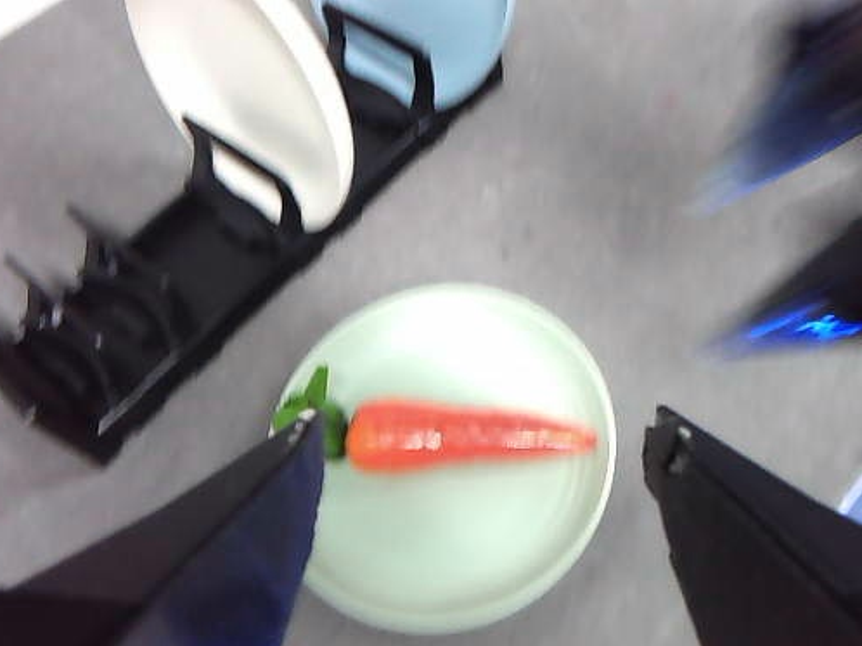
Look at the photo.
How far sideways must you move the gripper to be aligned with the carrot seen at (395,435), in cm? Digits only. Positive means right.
-5.2
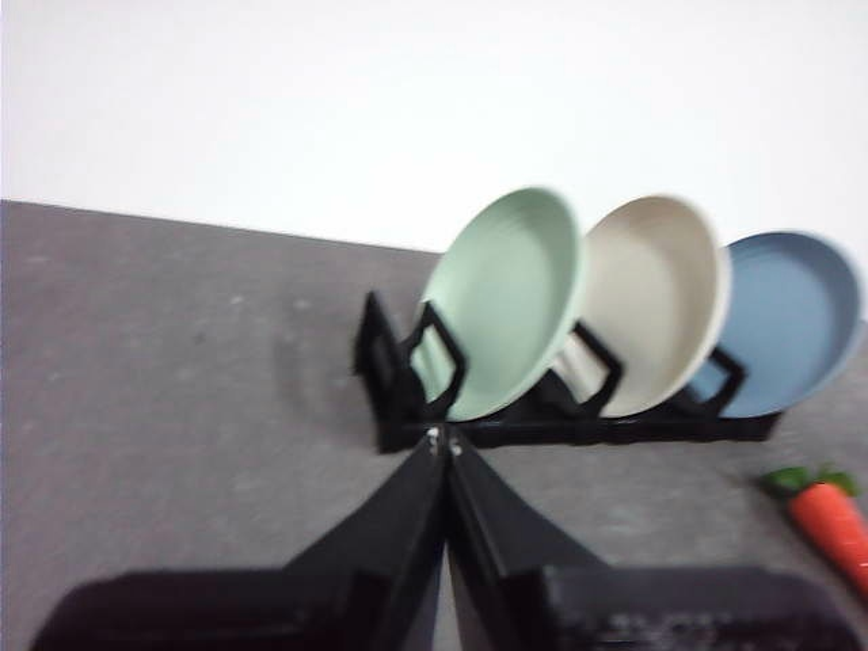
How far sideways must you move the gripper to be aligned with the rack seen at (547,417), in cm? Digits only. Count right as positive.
+9.0
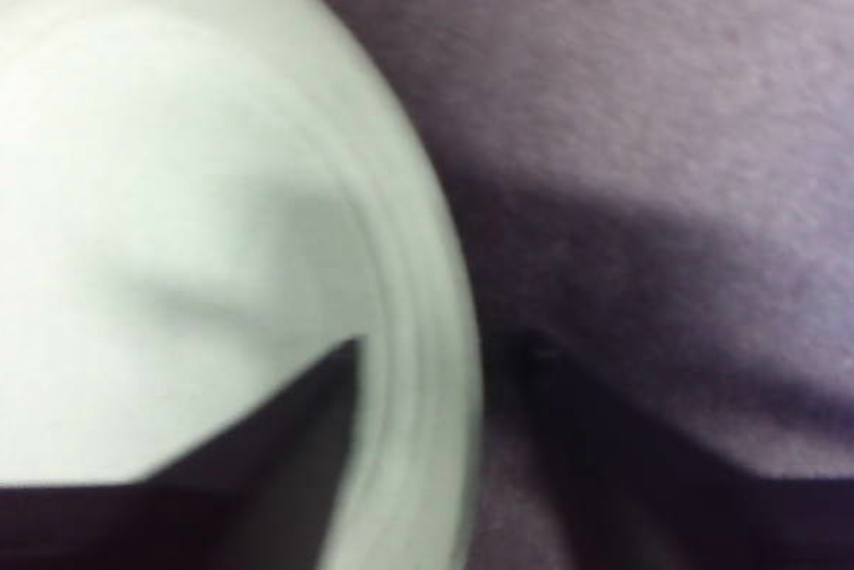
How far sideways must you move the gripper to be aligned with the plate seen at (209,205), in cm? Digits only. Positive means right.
-5.6
